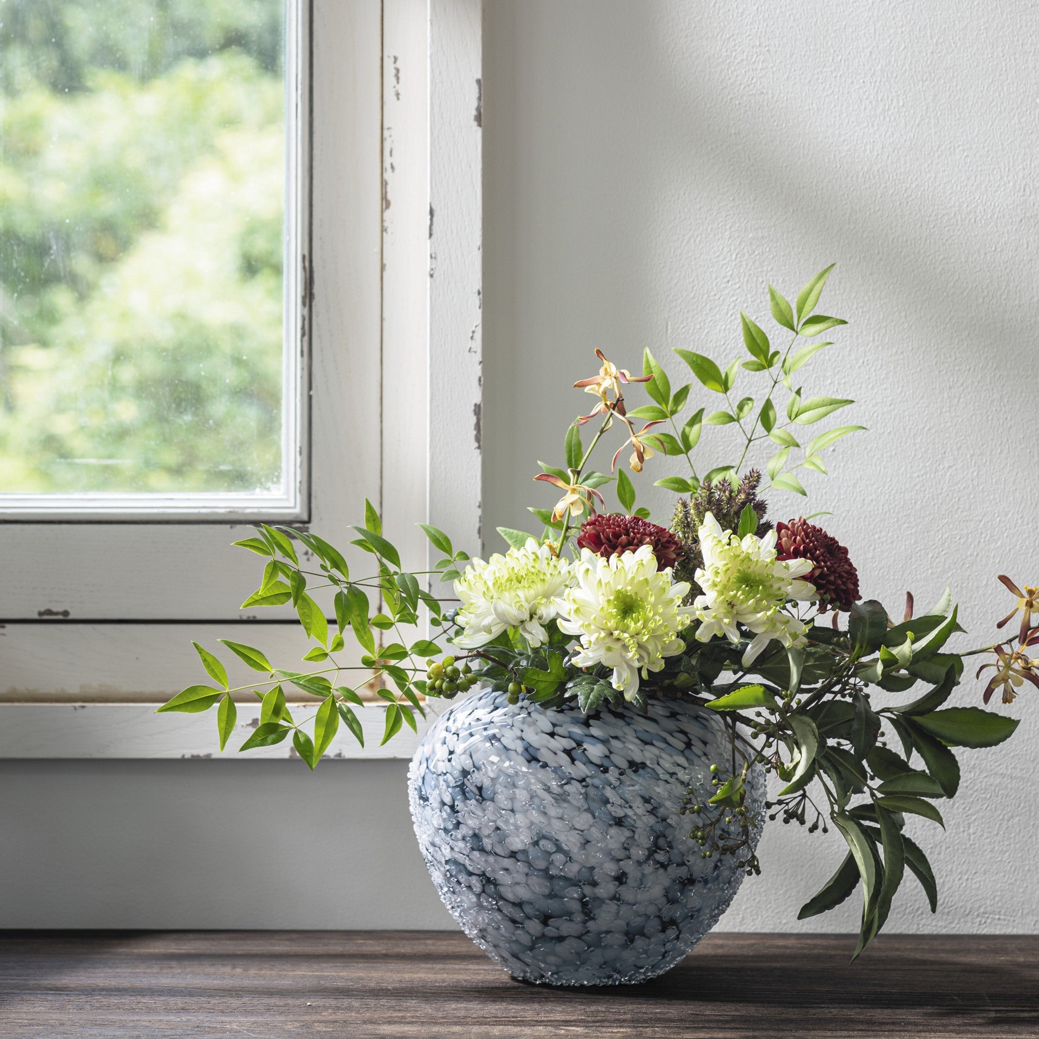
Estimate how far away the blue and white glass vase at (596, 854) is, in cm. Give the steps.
Opposite edges: (423, 858), (739, 858)
Actual size ≈ 22.6 cm
Size in pixels = 739 - 423 = 316 px
Focal length ≈ 3350 px
Depth = focal length × actual size / size in pixels = 3350 × 22.6 / 316 = 239.6 cm
